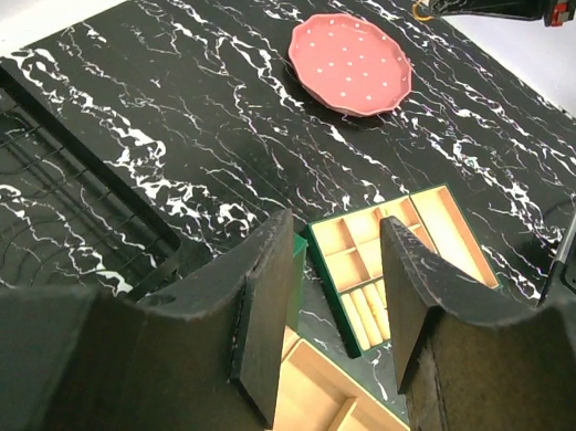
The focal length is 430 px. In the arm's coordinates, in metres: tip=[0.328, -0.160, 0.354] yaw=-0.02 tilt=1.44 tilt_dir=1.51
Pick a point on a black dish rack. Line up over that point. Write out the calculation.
Black dish rack: at (69, 225)
Where the gripper would land: (232, 366)
Error right in the picture ~ -0.181 m
Error up in the picture ~ 0.121 m
Picture right, in the arm's axes = (cos(yaw), sin(yaw)) = (cos(-0.02), sin(-0.02)) = (1.000, -0.020)
Picture up, in the arm's axes = (-sin(yaw), cos(yaw)) = (0.020, 1.000)
Move = error right * picture right + error up * picture up = -0.181 * (1.000, -0.020) + 0.121 * (0.020, 1.000) = (-0.179, 0.125) m
New position = tip + move = (0.328, -0.160) + (-0.179, 0.125) = (0.149, -0.035) m
Length of the move = sqrt((-0.179)**2 + 0.125**2) = 0.218 m
Lined up before moving (within 0.02 m)? 0.218 >= 0.02, so no
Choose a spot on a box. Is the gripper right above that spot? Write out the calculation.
Box: at (346, 249)
Where the gripper would land: (232, 366)
Error right in the picture ~ 0.115 m
Error up in the picture ~ 0.135 m
Picture right, in the arm's axes = (cos(yaw), sin(yaw)) = (cos(-0.02), sin(-0.02)) = (1.000, -0.020)
Picture up, in the arm's axes = (-sin(yaw), cos(yaw)) = (0.020, 1.000)
Move = error right * picture right + error up * picture up = 0.115 * (1.000, -0.020) + 0.135 * (0.020, 1.000) = (0.118, 0.133) m
New position = tip + move = (0.328, -0.160) + (0.118, 0.133) = (0.446, -0.027) m
Length of the move = sqrt(0.118**2 + 0.133**2) = 0.178 m
Lined up (within 0.02 m)? 0.178 >= 0.02, so no
